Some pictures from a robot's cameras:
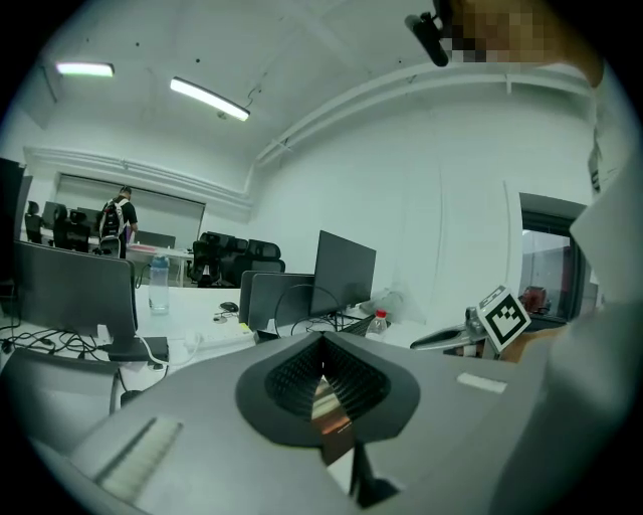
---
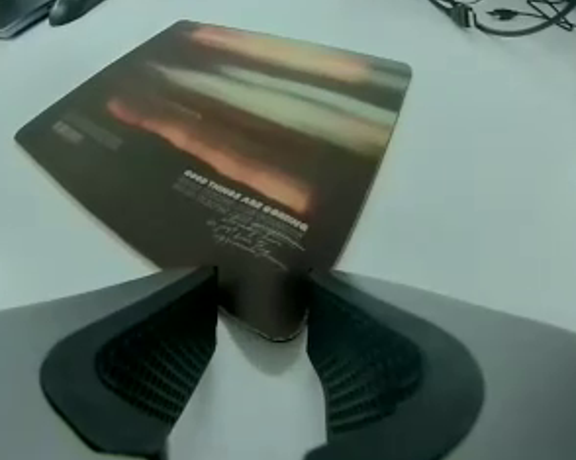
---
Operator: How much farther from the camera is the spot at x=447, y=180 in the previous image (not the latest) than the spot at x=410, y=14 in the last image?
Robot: 69 centimeters
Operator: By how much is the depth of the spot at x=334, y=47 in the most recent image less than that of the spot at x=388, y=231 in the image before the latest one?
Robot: 105 centimeters
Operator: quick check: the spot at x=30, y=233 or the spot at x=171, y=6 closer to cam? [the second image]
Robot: the spot at x=30, y=233
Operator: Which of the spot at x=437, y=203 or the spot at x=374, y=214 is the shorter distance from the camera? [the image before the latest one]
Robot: the spot at x=437, y=203
